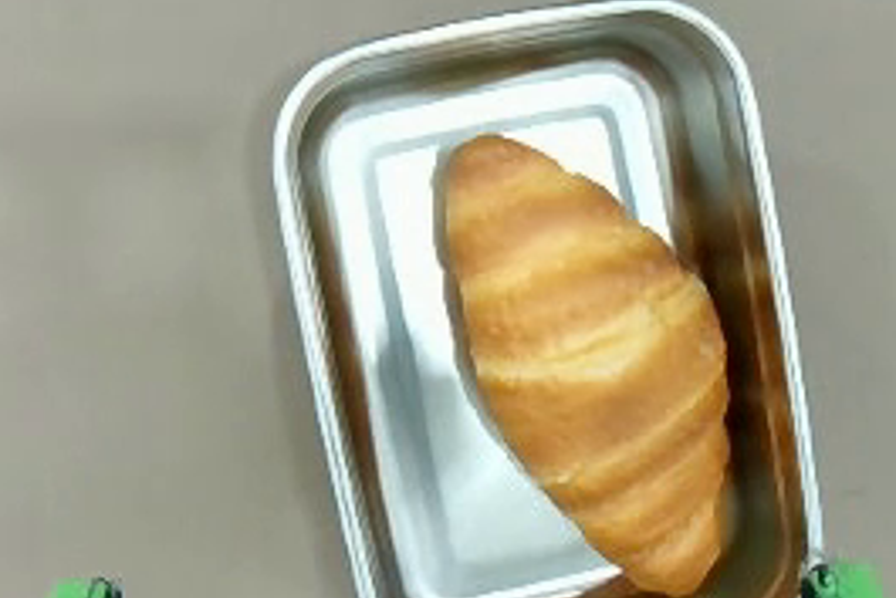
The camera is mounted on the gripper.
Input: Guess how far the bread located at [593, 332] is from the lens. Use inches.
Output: The distance between the lens and the bread located at [593, 332] is 12.6 inches.
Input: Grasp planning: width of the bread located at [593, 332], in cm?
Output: The real width of the bread located at [593, 332] is roughly 6.8 centimeters.
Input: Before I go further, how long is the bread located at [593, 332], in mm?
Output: Measured end to end, the bread located at [593, 332] is approximately 127 millimeters.
